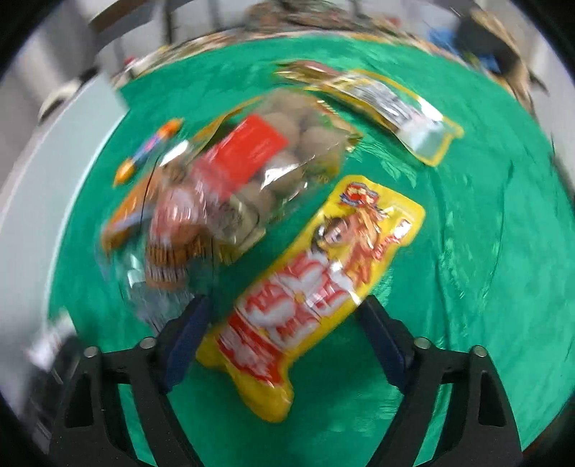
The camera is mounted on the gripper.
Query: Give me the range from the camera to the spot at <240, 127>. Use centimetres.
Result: Roughly 10.3 cm.
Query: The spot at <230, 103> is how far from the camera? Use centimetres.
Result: Close to 21.5 cm.
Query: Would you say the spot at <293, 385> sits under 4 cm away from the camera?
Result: no
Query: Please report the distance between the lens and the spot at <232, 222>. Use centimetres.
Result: Somewhere near 10.0 cm.
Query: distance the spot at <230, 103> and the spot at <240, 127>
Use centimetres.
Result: They're about 15.2 cm apart.
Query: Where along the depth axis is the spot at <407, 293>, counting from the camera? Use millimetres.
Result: It's about 115 mm away.
